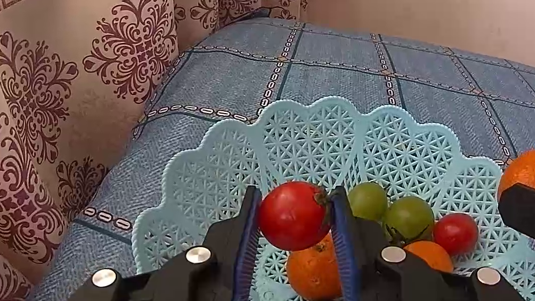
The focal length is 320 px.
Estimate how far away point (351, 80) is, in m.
0.341
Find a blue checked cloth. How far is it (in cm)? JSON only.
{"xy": [502, 108], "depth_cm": 33.0}
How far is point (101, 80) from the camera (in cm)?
30.1
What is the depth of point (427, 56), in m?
0.440
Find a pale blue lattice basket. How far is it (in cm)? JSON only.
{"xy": [326, 143], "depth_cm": 21.9}
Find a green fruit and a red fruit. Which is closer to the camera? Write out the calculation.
Green fruit: at (368, 198), depth ≈ 18.7 cm
Red fruit: at (292, 217), depth ≈ 10.4 cm
Compare the depths: 10.4 < 18.7
Closer to the camera: red fruit
